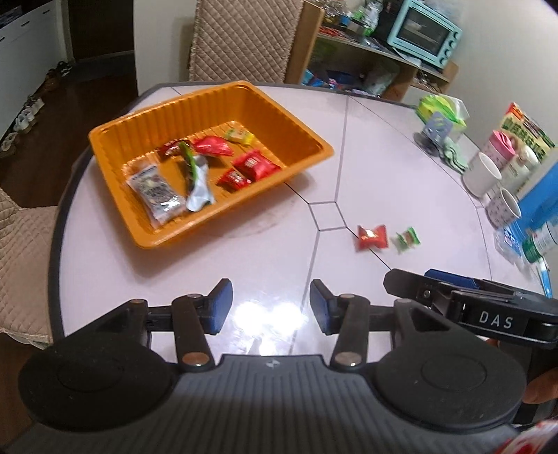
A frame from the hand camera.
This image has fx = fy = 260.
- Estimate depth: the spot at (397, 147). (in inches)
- 20.5 in
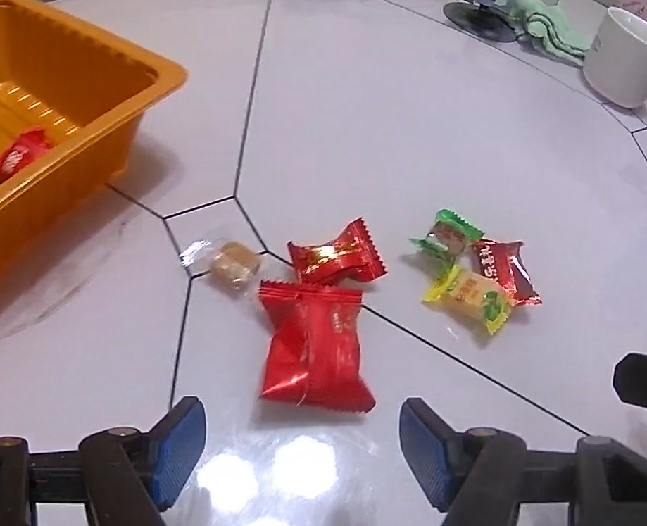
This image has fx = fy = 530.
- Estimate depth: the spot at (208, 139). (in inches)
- 13.3 in
